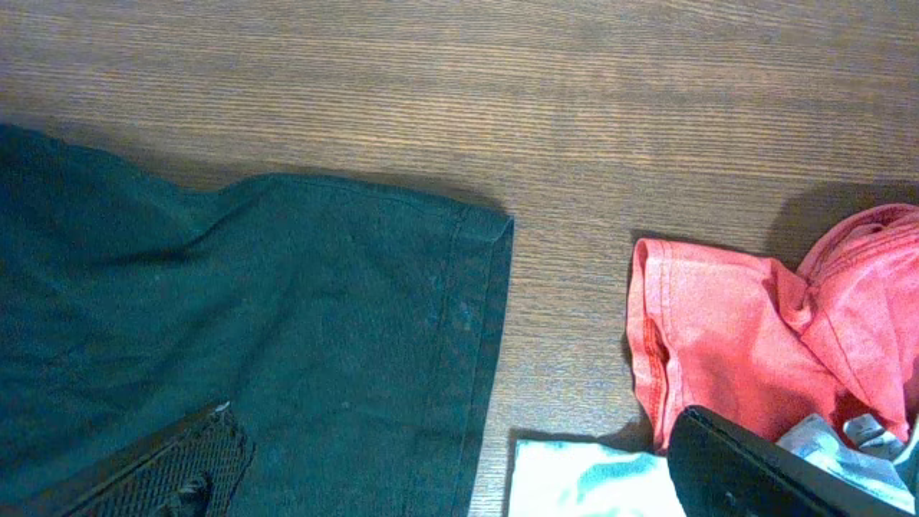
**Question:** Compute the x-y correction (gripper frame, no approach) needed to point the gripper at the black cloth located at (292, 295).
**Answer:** left 8.8 centimetres / down 5.0 centimetres

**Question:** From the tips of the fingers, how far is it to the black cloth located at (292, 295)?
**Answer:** 17.7 centimetres

